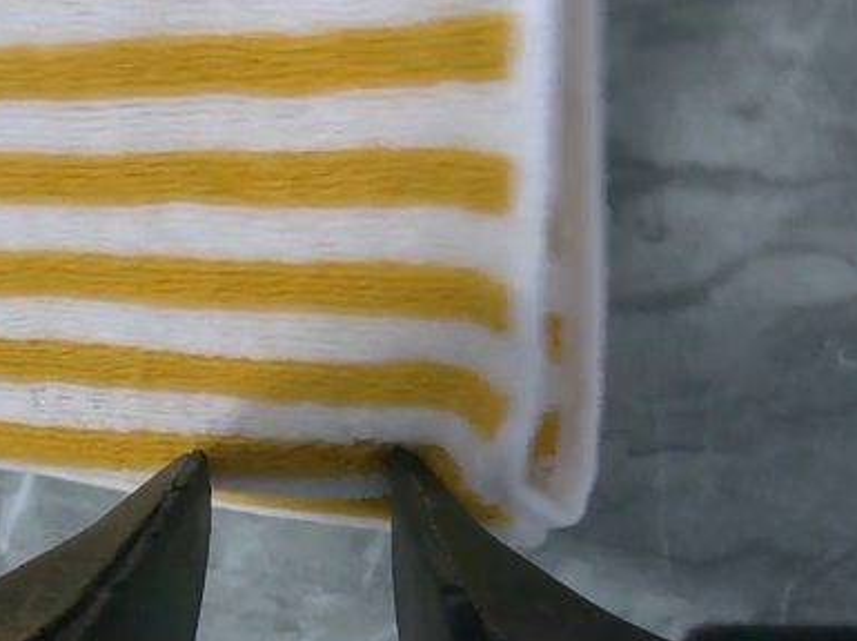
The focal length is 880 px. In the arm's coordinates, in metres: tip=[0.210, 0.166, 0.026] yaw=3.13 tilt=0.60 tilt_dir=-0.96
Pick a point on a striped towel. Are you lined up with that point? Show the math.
Striped towel: at (92, 161)
Spot straight below the gripper: (306, 469)
Offset right in the picture ≈ -0.041 m
Offset up in the picture ≈ 0.050 m
Picture right, in the arm's axes = (cos(yaw), sin(yaw)) = (cos(3.13), sin(3.13)) = (-1.000, 0.012)
Picture up, in the arm's axes = (-sin(yaw), cos(yaw)) = (-0.012, -1.000)
Move = offset right × picture right + offset up × picture up = -0.041 × (-1.000, 0.012) + 0.050 × (-0.012, -1.000) = (0.040, -0.050) m
New position = tip + move = (0.210, 0.166) + (0.040, -0.050) = (0.250, 0.116) m
Length of the move = √(0.040² + (-0.050)²) = 0.064 m
Lined up (within 0.02 m)? 0.064 ≥ 0.02, so no
